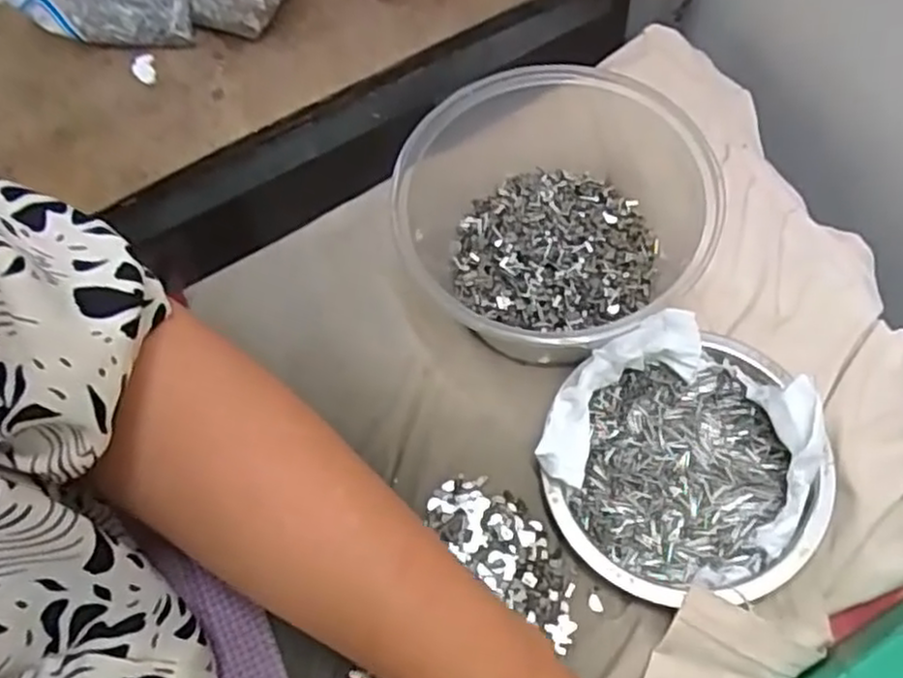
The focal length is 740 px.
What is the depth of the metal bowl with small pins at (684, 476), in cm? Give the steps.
Opposite edges: (534, 454), (833, 454)
Physical size ≈ 13.1 cm
Apparent size = 833 - 534 = 299 px
Depth = focal length * physical size / apparent size = 740 * 13.1 / 299 = 32.4 cm
